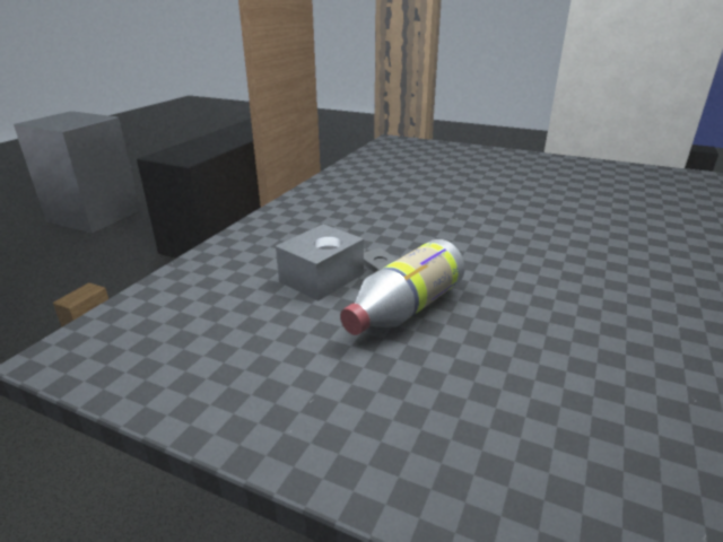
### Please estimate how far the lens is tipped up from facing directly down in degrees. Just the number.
60

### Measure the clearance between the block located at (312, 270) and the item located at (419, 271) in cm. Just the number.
6

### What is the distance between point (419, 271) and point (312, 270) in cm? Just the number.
13

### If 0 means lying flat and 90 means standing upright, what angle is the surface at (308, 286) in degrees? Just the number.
90

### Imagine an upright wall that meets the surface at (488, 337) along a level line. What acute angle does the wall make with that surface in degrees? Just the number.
90

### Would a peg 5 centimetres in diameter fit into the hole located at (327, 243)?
Nope

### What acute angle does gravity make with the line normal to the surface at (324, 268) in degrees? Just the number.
90

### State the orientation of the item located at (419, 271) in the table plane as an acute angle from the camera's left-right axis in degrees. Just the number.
48

